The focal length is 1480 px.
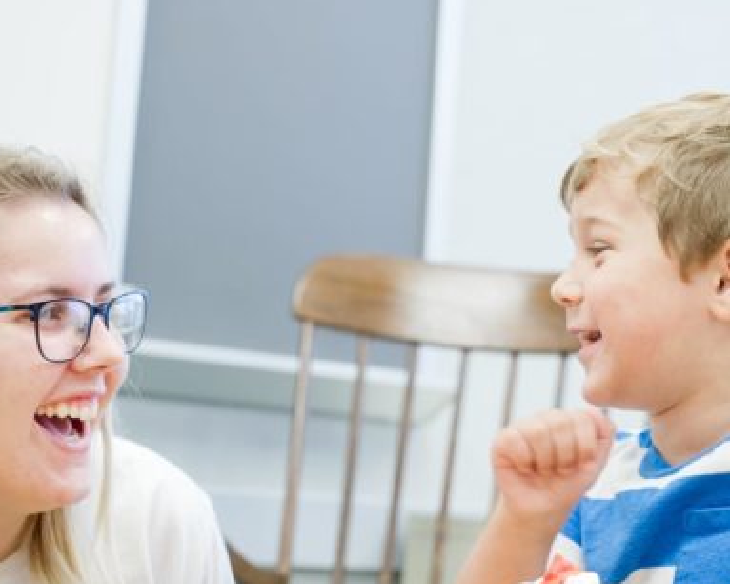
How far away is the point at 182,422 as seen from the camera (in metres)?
2.23

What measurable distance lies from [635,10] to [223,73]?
89cm

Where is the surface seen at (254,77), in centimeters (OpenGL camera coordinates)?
(-17, 34, -231)

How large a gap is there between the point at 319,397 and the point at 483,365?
13.8 inches

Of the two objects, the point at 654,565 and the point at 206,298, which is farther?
the point at 206,298

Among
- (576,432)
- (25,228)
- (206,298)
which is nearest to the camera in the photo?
(576,432)

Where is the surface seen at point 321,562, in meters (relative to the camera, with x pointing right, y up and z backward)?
(-0.07, -0.43, -2.37)

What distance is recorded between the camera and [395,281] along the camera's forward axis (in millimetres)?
1978

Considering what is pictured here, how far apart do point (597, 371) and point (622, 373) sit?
2 centimetres

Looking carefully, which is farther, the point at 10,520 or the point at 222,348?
the point at 222,348

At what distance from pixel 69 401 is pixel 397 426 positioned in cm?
122

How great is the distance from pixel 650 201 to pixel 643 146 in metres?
0.06

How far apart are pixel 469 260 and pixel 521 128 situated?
25cm

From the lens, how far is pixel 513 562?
1.18 m

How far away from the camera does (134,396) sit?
7.10 ft

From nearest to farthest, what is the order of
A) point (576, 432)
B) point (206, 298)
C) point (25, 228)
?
point (576, 432) → point (25, 228) → point (206, 298)

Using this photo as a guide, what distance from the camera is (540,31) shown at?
265cm

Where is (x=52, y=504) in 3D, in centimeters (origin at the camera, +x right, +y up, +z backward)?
(-27, -18, -126)

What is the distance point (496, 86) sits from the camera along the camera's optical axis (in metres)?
2.59

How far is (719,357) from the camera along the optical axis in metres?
1.26

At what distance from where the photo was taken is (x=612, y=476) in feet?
4.35

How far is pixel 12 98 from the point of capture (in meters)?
2.06

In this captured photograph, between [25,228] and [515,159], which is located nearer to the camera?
[25,228]
